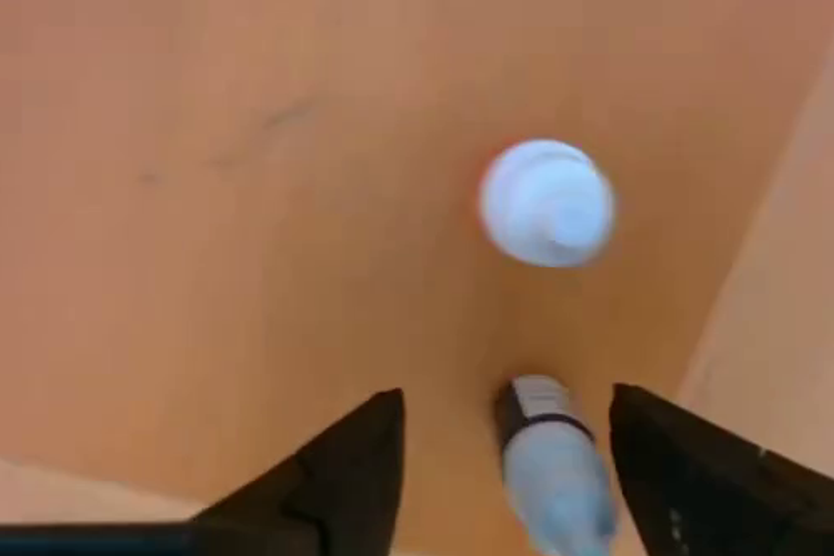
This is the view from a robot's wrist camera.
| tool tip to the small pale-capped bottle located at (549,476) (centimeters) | 2.9 |
